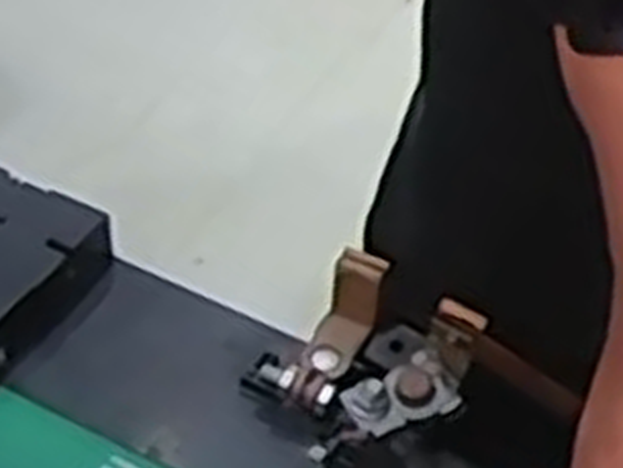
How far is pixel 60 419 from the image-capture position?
0.61m

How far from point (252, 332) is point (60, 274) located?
3.65 inches

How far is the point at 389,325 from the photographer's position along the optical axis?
63.3cm

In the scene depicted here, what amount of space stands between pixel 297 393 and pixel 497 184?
0.437 feet

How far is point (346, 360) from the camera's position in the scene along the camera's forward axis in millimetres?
638

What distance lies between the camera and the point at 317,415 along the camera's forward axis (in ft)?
2.00

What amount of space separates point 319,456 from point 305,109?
2.561 ft

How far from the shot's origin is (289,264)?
1234 millimetres

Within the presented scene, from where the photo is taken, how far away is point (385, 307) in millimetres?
626

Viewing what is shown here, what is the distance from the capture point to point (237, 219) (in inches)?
49.47

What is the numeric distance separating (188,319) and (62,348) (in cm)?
6.0

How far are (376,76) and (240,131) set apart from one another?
0.506ft

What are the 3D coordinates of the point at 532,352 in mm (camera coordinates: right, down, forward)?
(94, 51, 597)

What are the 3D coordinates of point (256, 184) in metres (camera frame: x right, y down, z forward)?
(-0.050, -0.045, 1.288)

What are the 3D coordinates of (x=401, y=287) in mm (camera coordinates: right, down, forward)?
(40, 24, 621)

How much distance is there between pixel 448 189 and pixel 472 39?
6.4 centimetres

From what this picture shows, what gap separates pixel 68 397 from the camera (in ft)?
2.07

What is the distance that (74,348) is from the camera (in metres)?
0.65
